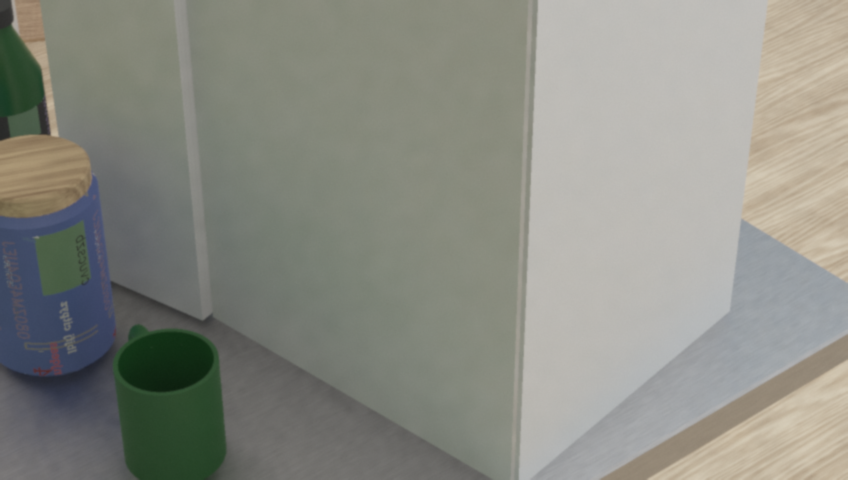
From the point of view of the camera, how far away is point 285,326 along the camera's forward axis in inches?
48.50

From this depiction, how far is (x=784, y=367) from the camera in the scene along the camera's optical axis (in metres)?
1.243

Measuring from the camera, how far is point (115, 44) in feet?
3.888

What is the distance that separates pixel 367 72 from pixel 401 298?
0.506ft

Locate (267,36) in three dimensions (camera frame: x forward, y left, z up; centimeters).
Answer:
(110.3, 9.5, 12.3)

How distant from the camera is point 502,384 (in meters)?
1.102

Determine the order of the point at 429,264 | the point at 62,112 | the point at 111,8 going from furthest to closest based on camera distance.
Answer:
1. the point at 62,112
2. the point at 111,8
3. the point at 429,264

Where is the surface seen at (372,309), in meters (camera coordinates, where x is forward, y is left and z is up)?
(1.157, 0.033, -0.044)

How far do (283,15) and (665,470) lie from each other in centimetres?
113.1

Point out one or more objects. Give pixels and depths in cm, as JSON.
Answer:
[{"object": "mug", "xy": [173, 419], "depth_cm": 111.5}]

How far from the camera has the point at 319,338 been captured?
47.68 inches

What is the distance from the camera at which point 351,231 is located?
113.5 cm

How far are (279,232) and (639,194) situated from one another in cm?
23.8

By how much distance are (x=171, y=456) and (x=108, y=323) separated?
0.146 meters

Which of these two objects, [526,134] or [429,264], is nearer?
[526,134]

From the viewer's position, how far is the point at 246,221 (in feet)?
3.959

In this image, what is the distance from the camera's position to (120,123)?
4.010 ft

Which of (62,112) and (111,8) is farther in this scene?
(62,112)
